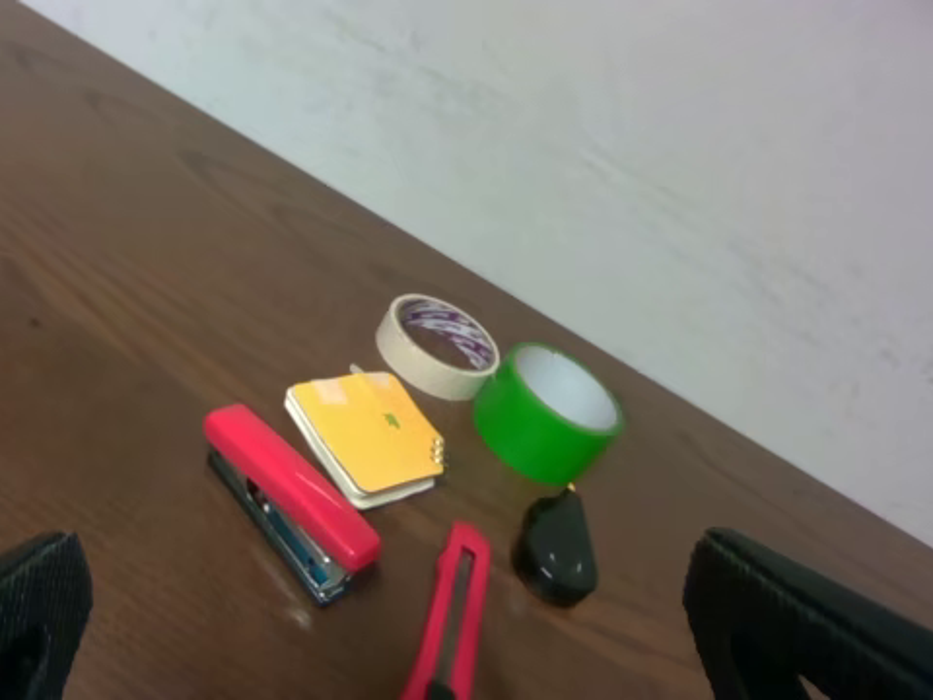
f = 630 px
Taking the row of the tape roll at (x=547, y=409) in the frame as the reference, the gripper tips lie below it.
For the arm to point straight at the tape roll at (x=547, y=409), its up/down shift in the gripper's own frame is 122 mm down.
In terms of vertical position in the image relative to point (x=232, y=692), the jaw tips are further up.
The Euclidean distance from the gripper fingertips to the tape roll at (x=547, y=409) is 306 mm.
